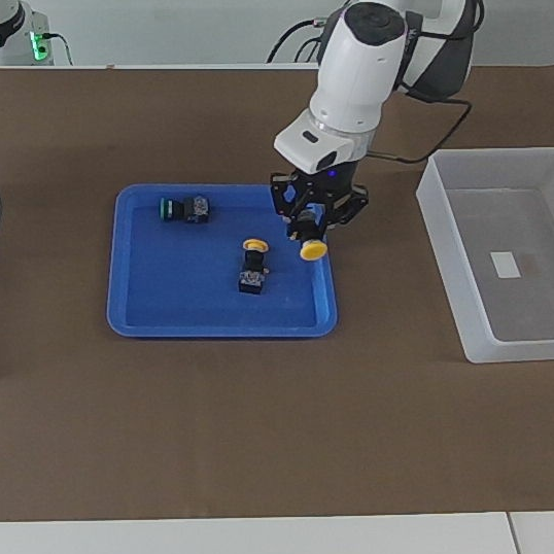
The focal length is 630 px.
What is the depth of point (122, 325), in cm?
90.0
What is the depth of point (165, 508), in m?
0.79
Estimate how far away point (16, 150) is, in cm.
111.2
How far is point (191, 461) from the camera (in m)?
0.82
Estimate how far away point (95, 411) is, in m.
0.85
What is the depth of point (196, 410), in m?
0.86
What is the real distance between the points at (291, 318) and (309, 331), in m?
0.04
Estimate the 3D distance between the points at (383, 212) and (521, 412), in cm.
35.2
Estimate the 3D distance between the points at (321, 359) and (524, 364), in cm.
29.0
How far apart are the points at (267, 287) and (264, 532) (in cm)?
33.0
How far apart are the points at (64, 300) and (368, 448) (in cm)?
47.4
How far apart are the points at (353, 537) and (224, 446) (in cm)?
18.7
